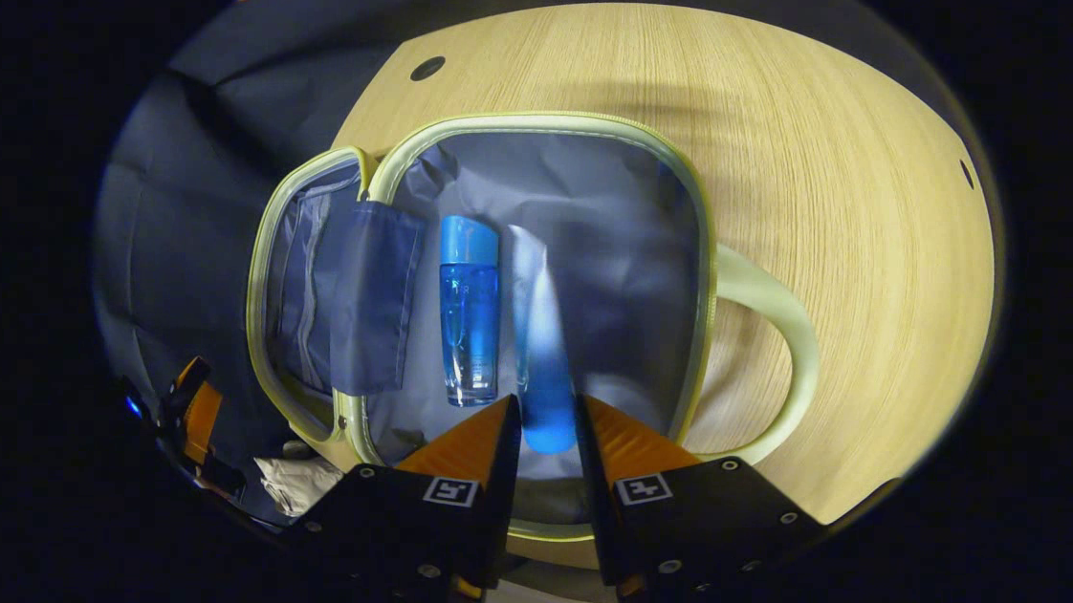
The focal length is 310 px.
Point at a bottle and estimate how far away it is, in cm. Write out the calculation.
Position in the image: (469, 307)
Edges: (441, 311), (500, 311)
Span in pixels = 500 - 441 = 59 px
True span: about 4.0 cm
Distance from the camera = focal length * true span / span in pixels = 310 * 4.0 / 59 = 21.0 cm
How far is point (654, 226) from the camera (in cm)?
17.3
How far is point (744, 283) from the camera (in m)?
0.14
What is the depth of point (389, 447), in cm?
19.3
